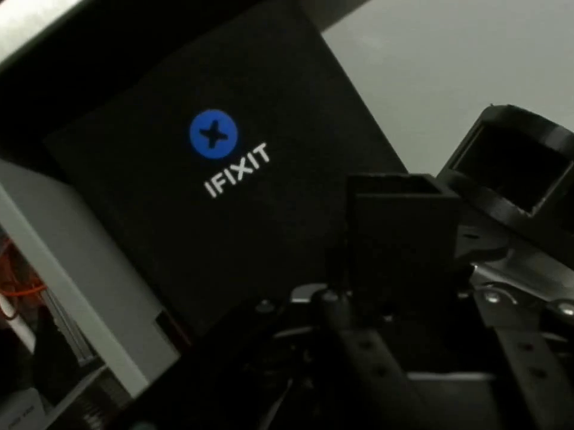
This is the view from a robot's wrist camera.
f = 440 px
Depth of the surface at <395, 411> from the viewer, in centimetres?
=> 7.4 cm or so.
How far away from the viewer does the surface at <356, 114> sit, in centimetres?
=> That's 19.6 cm.
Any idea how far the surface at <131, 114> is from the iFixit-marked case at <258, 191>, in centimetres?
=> I'd say 6.4 cm.
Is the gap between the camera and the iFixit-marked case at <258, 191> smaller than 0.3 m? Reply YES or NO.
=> YES.
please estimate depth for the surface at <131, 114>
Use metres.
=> Somewhere near 0.196 m.
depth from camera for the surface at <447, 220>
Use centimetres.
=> Around 13.1 cm.
